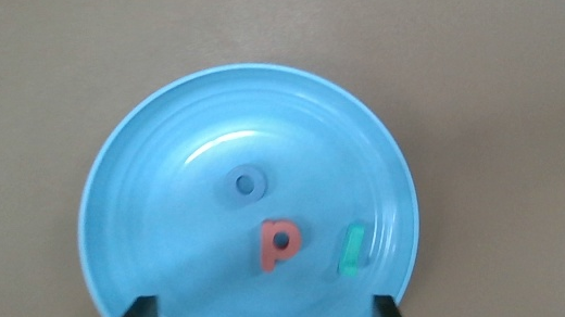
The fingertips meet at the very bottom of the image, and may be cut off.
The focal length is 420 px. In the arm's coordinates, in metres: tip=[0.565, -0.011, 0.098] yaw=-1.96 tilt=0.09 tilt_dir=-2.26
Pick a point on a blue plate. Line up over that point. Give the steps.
Blue plate: at (249, 199)
Where the gripper would land: (262, 232)
Gap right in the picture ≈ -0.007 m
Gap up in the picture ≈ 0.021 m
Picture right, in the arm's axes = (cos(yaw), sin(yaw)) = (cos(-1.96), sin(-1.96)) = (-0.379, -0.925)
Picture up, in the arm's axes = (-sin(yaw), cos(yaw)) = (0.925, -0.379)
Move = gap right × picture right + gap up × picture up = -0.007 × (-0.379, -0.925) + 0.021 × (0.925, -0.379) = (0.022, -0.001) m
New position = tip + move = (0.565, -0.011) + (0.022, -0.001) = (0.587, -0.012) m
Distance to move = √(0.022² + (-0.001)²) = 0.022 m
Lined up to begin with (within 0.02 m)? 0.022 ≥ 0.02, so no
